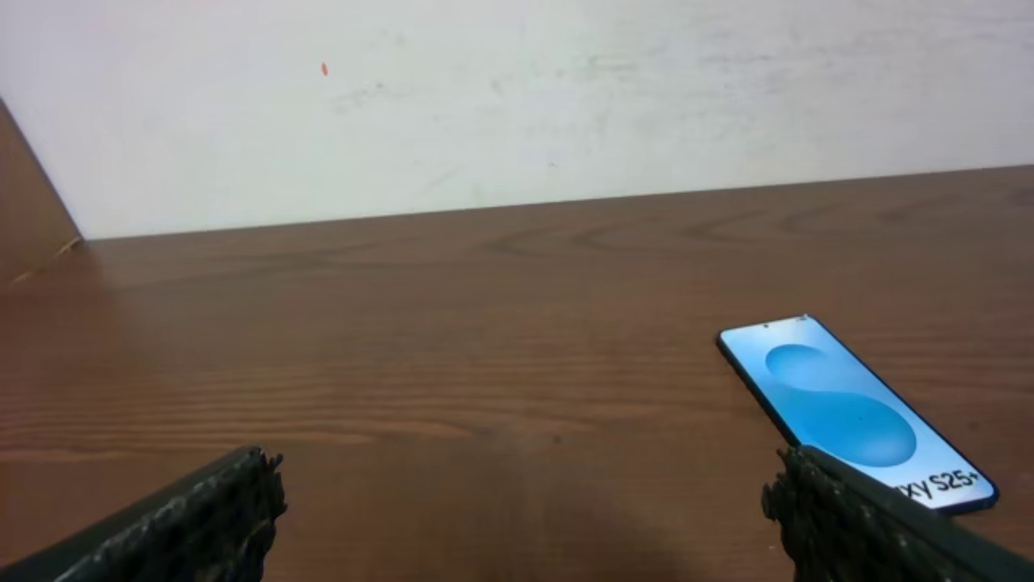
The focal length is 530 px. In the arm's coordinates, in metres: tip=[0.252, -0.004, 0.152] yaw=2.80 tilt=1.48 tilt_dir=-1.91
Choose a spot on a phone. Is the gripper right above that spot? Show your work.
Phone: at (834, 409)
Where the gripper would land: below the picture
Error right in the picture ≈ 0.172 m
Error up in the picture ≈ 0.158 m
Picture right, in the arm's axes = (cos(yaw), sin(yaw)) = (cos(2.80), sin(2.80)) = (-0.942, 0.335)
Picture up, in the arm's axes = (-sin(yaw), cos(yaw)) = (-0.335, -0.942)
Move = error right · picture right + error up · picture up = 0.172 · (-0.942, 0.335) + 0.158 · (-0.335, -0.942) = (-0.215, -0.091) m
Goal = tip + move = (0.252, -0.004) + (-0.215, -0.091) = (0.037, -0.095) m
Distance to move = √((-0.215)² + (-0.091)²) = 0.233 m
Lined up (within 0.02 m)? 0.233 ≥ 0.02, so no
